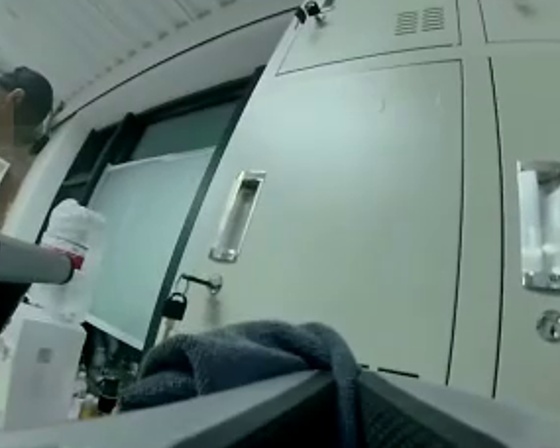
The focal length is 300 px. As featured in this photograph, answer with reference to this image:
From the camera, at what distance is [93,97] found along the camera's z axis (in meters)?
2.938

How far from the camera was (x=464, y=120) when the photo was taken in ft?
0.762

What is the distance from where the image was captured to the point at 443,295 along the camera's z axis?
187 mm

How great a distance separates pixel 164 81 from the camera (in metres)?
2.405

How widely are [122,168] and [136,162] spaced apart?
228mm

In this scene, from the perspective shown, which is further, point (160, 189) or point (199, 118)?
point (199, 118)

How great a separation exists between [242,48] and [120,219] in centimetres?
152.5

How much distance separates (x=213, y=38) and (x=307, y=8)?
179.1cm

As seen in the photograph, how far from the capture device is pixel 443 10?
12.40 inches

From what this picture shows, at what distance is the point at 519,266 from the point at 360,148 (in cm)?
18.2

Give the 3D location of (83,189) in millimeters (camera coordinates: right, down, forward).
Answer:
(-1952, -328, 2795)

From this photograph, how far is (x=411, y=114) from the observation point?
10.49 inches

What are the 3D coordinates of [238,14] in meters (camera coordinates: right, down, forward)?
(-0.330, -1.390, 1.785)

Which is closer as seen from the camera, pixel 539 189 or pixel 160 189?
pixel 539 189

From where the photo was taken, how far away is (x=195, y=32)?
6.658ft

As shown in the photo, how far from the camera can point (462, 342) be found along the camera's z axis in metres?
0.168

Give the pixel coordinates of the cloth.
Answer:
(238,358)

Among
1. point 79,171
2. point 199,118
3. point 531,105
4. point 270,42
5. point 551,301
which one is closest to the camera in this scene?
point 551,301
